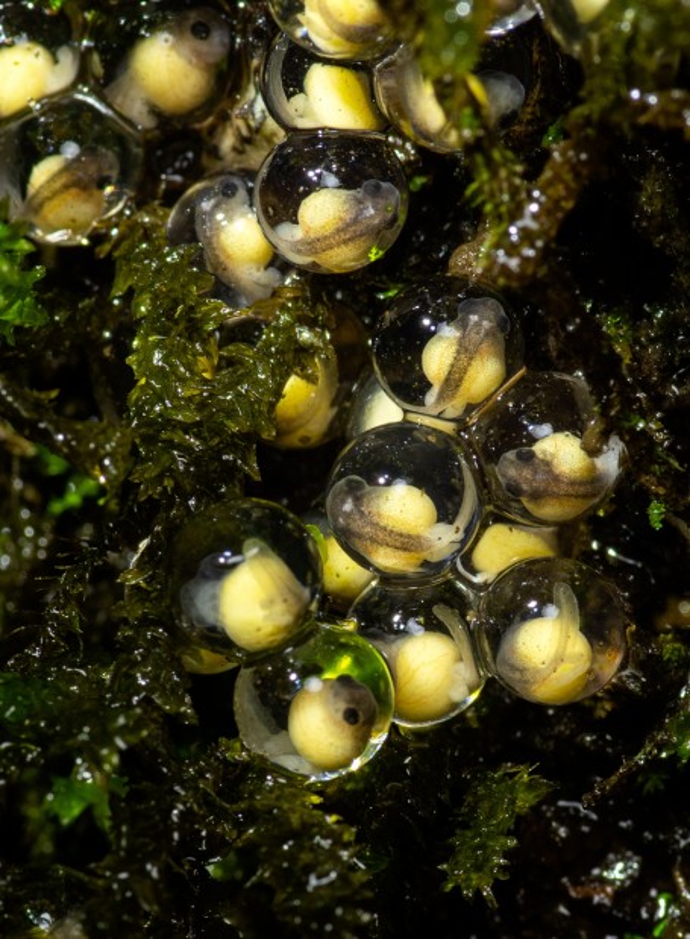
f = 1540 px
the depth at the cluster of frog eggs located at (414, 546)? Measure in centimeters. ~4.9 cm
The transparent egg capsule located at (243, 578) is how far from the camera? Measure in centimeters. ~4.7 cm
